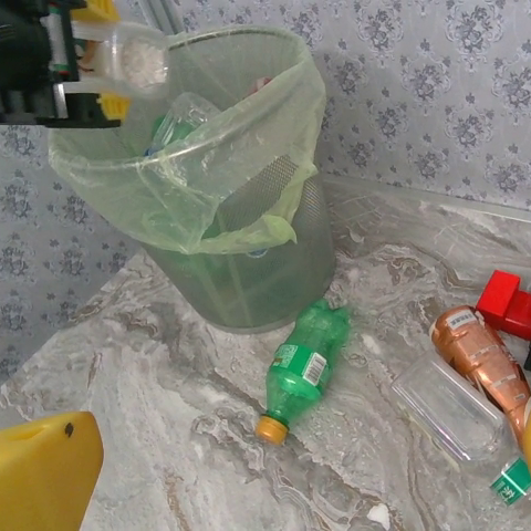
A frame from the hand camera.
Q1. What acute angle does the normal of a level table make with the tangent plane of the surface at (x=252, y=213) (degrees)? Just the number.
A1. 10

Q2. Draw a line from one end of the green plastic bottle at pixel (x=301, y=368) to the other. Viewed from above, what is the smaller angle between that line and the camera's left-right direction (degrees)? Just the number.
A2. 61

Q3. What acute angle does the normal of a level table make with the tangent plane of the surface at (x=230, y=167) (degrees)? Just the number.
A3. 45

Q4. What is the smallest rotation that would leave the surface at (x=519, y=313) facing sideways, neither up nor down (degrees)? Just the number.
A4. 83

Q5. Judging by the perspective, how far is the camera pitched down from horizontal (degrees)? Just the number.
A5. 44

